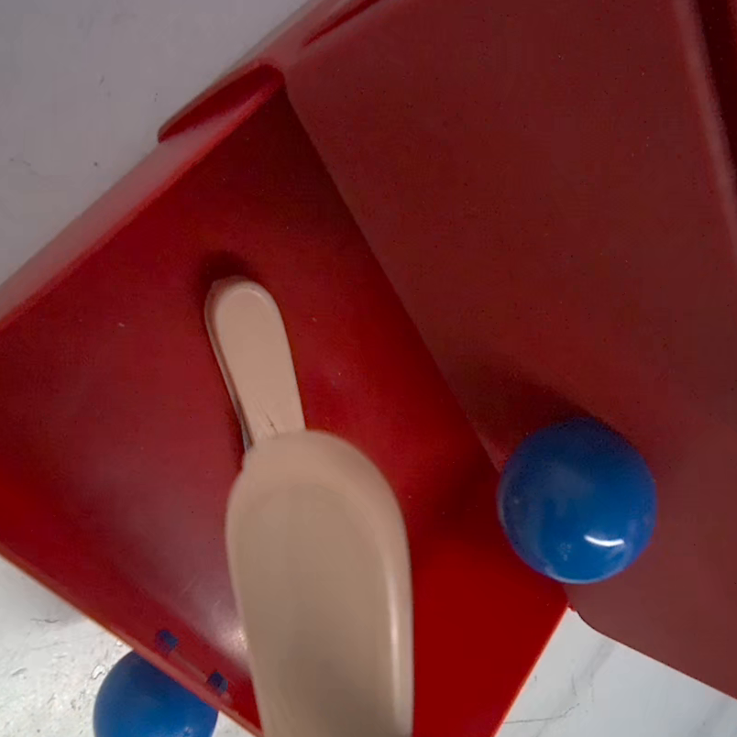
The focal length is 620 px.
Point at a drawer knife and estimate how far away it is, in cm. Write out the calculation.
Position in the image: (252, 346)
Opposite edges: (220, 370), (289, 348)
Apparent size = sqrt((289 - 220)**2 + (370 - 348)**2) = 72 px
True size ~ 2.3 cm
Depth = focal length * true size / apparent size = 620 * 2.3 / 72 = 19.8 cm
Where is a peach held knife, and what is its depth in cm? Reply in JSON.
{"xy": [321, 593], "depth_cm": 8.0}
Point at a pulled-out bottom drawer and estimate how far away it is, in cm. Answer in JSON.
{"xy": [64, 437], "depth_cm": 17.2}
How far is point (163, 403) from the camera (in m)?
0.187
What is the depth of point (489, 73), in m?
0.086
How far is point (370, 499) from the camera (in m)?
0.079
